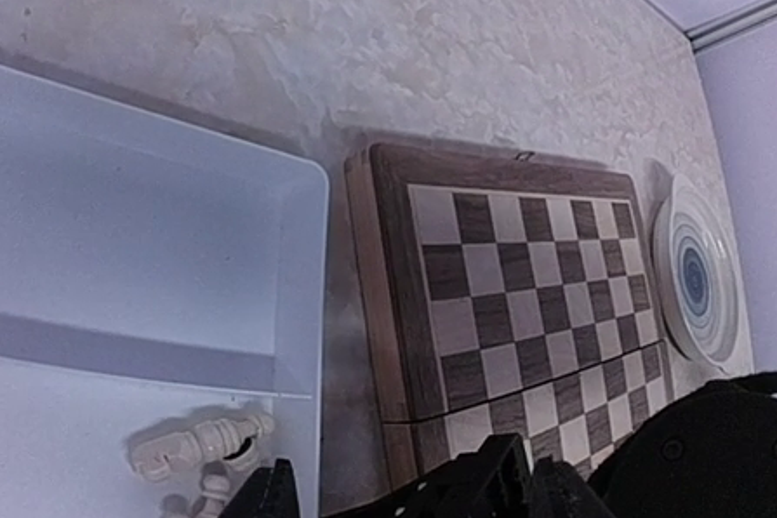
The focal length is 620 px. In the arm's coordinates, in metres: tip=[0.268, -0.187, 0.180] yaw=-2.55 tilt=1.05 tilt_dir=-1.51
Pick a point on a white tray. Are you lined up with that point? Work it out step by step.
White tray: at (80, 270)
Where the gripper would land if lowered straight down: (125, 444)
Error right in the picture ≈ -0.024 m
Error up in the picture ≈ 0.068 m
Picture right, in the arm's axes = (cos(yaw), sin(yaw)) = (cos(-2.55), sin(-2.55)) = (-0.830, -0.558)
Picture up, in the arm's axes = (-sin(yaw), cos(yaw)) = (0.558, -0.830)
Move = error right * picture right + error up * picture up = -0.024 * (-0.830, -0.558) + 0.068 * (0.558, -0.830) = (0.058, -0.043) m
Goal = tip + move = (0.268, -0.187) + (0.058, -0.043) = (0.326, -0.230) m
Distance to move = sqrt(0.058^2 + (-0.043)^2) = 0.072 m
Lined up (within 0.02 m)? 0.072 >= 0.02, so no
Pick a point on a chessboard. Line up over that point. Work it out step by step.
Chessboard: at (513, 317)
Where the gripper would land if lowered straight down: (125, 444)
Error right in the picture ≈ 0.212 m
Error up in the picture ≈ 0.075 m
Picture right, in the arm's axes = (cos(yaw), sin(yaw)) = (cos(-2.55), sin(-2.55)) = (-0.830, -0.558)
Picture up, in the arm's axes = (-sin(yaw), cos(yaw)) = (0.558, -0.830)
Move = error right * picture right + error up * picture up = 0.212 * (-0.830, -0.558) + 0.075 * (0.558, -0.830) = (-0.134, -0.181) m
Goal = tip + move = (0.268, -0.187) + (-0.134, -0.181) = (0.134, -0.368) m
Distance to move = sqrt((-0.134)^2 + (-0.181)^2) = 0.225 m
Already lined up (within 0.02 m)? 0.225 >= 0.02, so no
